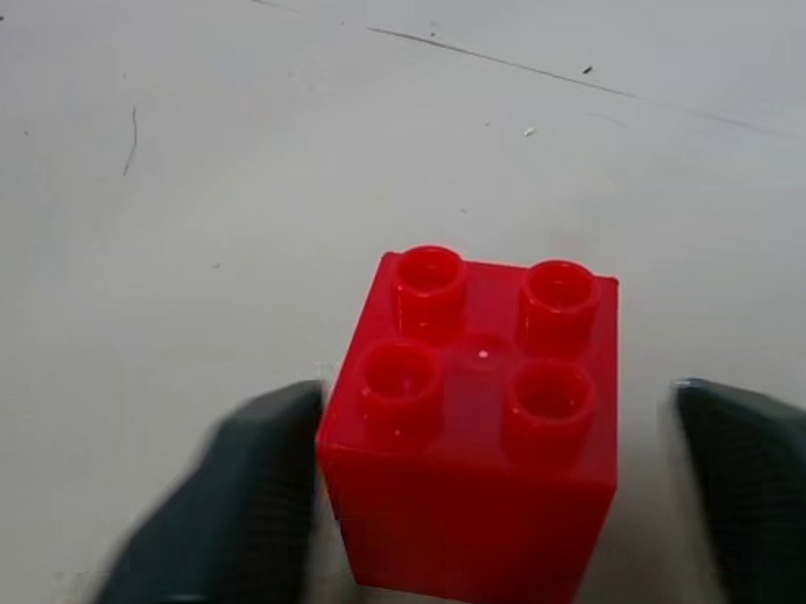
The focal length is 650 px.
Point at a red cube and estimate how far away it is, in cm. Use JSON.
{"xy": [469, 433], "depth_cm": 7.0}
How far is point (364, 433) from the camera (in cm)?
7.1
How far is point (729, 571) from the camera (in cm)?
8.6
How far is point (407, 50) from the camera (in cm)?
20.9
